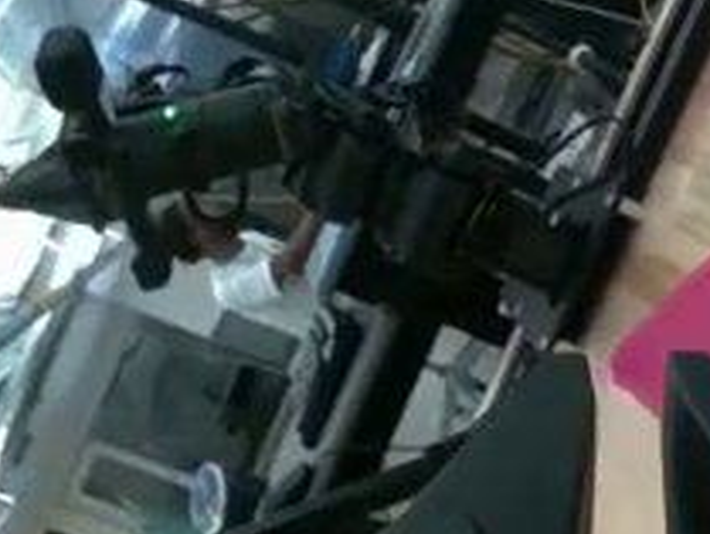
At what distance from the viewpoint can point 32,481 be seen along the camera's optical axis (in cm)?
442.4

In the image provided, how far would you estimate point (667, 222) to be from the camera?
0.646 m

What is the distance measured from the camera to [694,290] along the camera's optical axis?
0.423 metres

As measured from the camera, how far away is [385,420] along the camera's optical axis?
1225 millimetres

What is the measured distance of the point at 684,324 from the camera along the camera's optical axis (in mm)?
424

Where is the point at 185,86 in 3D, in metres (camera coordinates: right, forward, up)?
(-0.115, 0.780, 0.126)

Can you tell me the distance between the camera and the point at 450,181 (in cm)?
73.7

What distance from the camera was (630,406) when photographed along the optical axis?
0.585 m

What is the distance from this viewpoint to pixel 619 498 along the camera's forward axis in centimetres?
54.8

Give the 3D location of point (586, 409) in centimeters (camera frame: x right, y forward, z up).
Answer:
(1.9, 9.0, -1.2)

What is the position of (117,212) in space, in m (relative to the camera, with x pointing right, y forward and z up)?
(-0.151, 0.740, 0.037)

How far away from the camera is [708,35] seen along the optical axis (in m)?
0.708

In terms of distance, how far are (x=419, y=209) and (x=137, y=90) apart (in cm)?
21.1
